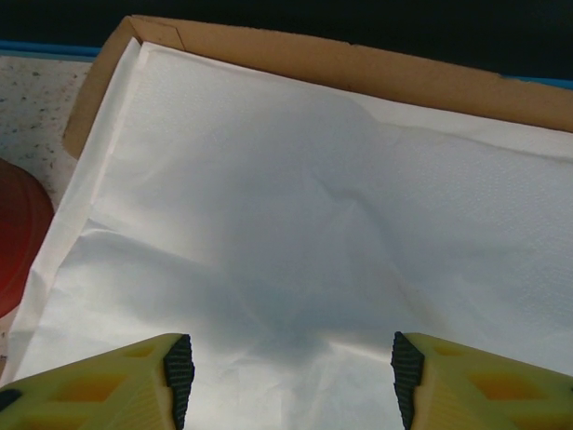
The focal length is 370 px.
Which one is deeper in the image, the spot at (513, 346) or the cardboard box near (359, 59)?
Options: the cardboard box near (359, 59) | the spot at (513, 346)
the cardboard box near (359, 59)
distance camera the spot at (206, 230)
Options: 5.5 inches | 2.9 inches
5.5 inches
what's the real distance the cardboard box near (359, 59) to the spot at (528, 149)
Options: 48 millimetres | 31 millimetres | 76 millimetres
76 millimetres
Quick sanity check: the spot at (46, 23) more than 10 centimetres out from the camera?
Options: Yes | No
Yes
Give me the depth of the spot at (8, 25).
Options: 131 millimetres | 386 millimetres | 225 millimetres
225 millimetres
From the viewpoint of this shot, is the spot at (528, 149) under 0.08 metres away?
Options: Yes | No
No
